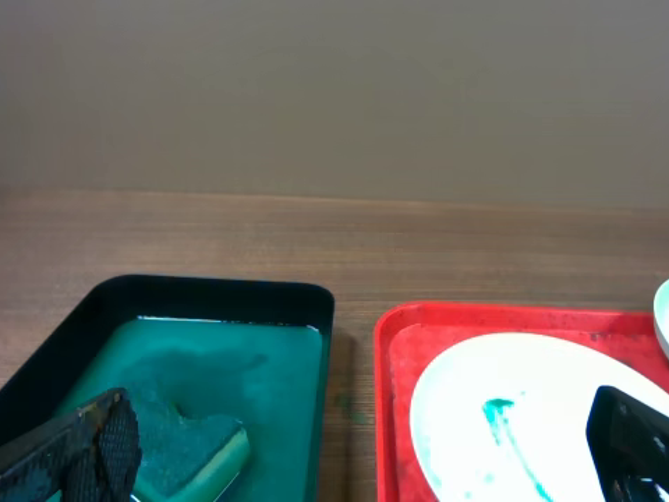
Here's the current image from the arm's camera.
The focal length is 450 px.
In the left-right direction, the red tray @ (424, 326) is displaced from the claw by 0.050 metres right.
The red tray @ (424, 326) lies ahead of the gripper tips, along the gripper axis, by 0.244 metres.
